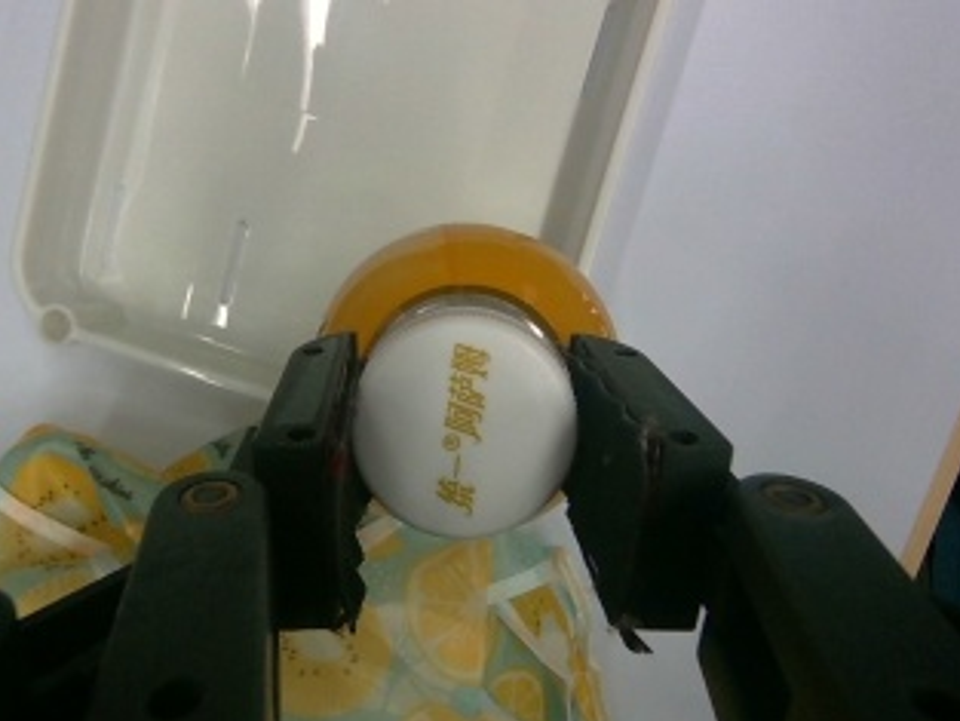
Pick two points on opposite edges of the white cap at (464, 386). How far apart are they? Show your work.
True span ≈ 3.3 cm
Edge pixels: (464, 305), (464, 535)
Span in the image = 535 − 305 = 230 px
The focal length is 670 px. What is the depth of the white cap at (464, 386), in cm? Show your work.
Depth = focal length × true span ÷ span in the image = 670 × 3.3 ÷ 230 = 9.6 cm
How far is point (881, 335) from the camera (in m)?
0.256
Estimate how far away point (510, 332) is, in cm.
9.0
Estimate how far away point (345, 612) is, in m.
0.081
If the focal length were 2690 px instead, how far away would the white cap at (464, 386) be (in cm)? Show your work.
Depth = focal length × true span ÷ span in the image = 2690 × 3.3 ÷ 230 = 38.6 cm
